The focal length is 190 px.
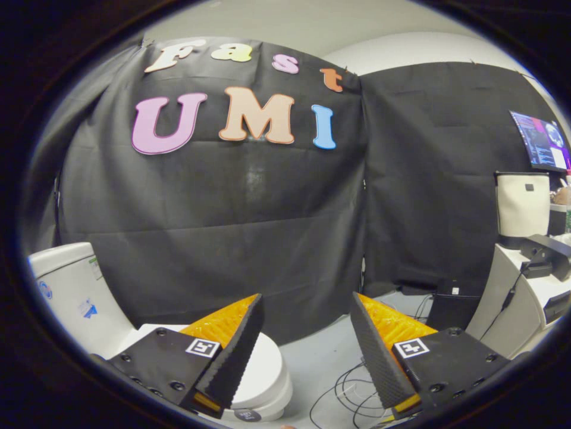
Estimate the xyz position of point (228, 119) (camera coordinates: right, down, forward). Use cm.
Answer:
(-24.8, -44.2, 68.5)

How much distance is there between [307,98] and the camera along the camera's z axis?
87.1 cm

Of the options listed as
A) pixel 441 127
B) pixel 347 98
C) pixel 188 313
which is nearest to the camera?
pixel 188 313

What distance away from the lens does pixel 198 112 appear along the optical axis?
0.630 meters

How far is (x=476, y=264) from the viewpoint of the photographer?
0.692 metres

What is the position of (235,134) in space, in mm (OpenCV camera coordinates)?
(-208, -364, 703)

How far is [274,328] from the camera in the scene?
79.5 centimetres

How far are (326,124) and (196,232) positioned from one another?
869 millimetres

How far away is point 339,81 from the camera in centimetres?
101.6

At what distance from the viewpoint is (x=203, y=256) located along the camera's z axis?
2.236ft

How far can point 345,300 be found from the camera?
1.016 meters

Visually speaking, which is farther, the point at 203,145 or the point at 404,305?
the point at 404,305

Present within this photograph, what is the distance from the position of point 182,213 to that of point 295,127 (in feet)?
2.154

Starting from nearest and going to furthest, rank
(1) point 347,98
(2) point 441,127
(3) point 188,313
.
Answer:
1. (3) point 188,313
2. (2) point 441,127
3. (1) point 347,98

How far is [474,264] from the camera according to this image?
2.315 feet

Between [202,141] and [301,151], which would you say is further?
[301,151]

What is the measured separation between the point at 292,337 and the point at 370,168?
131.7 centimetres

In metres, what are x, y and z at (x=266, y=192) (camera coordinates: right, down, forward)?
(-0.081, -0.105, 0.796)

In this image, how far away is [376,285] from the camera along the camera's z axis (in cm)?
117.2

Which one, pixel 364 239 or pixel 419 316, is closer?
pixel 419 316

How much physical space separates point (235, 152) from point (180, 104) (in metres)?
0.371

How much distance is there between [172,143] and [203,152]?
0.136 m

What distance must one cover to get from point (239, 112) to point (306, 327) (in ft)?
4.013
